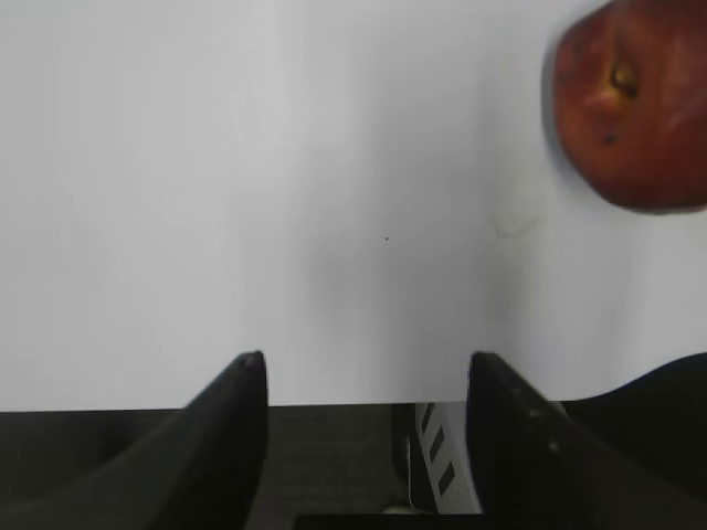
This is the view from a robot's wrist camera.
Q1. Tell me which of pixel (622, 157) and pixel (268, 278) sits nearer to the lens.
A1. pixel (622, 157)

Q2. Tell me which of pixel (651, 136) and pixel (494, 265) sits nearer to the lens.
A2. pixel (651, 136)

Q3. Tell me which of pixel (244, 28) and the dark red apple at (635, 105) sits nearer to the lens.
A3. dark red apple at (635, 105)

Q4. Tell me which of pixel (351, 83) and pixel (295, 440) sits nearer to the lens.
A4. pixel (351, 83)

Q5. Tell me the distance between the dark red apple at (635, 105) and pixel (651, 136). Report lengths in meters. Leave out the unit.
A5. 0.010

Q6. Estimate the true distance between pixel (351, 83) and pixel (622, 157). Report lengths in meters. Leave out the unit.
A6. 0.101

